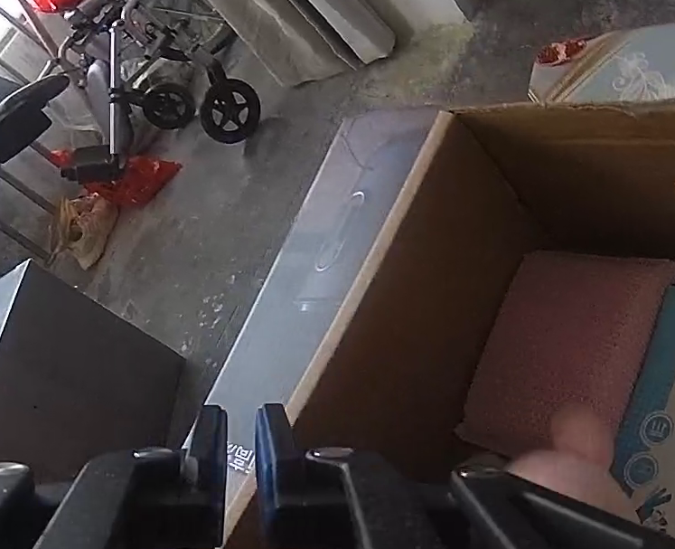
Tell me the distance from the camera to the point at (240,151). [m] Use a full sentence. From the viewpoint of this photo, the point at (240,151) is 1.72 metres away.
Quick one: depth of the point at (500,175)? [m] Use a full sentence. Looking through the camera, the point at (500,175) is about 0.33 metres away.
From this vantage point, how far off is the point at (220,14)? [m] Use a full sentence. The distance between the lens and the point at (220,14) is 1.56 metres.
